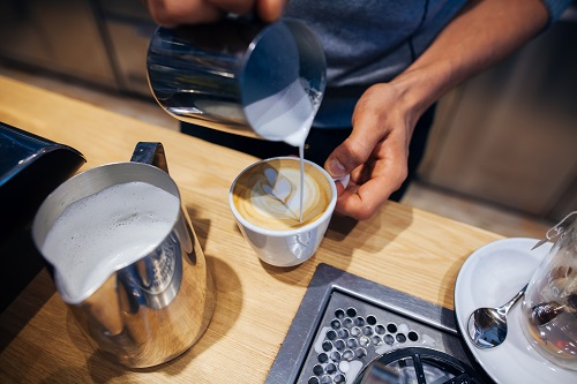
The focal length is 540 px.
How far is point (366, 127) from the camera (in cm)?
49.0
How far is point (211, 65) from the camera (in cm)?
34.1
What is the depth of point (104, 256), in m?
0.413
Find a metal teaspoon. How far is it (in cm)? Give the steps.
Pixel: (491, 324)
Endpoints: (473, 344), (526, 286)
Size in the image = sqrt((526 - 473)**2 + (344 - 286)**2) = 79 px
True size ~ 6.0 cm
Depth = focal length * true size / size in the image = 540 * 6.0 / 79 = 41.0 cm
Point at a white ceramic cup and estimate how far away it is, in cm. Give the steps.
Pixel: (286, 238)
Endpoints: (250, 246), (345, 182)
Size in the image = sqrt((345 - 250)**2 + (246 - 182)**2) = 115 px
True size ~ 8.8 cm
Depth = focal length * true size / size in the image = 540 * 8.8 / 115 = 41.3 cm
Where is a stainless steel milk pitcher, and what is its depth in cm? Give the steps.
Pixel: (143, 286)
Endpoints: (109, 164), (162, 362)
Size in the image = sqrt((162 - 109)**2 + (362 - 164)**2) = 205 px
True size ~ 13.6 cm
Depth = focal length * true size / size in the image = 540 * 13.6 / 205 = 35.8 cm
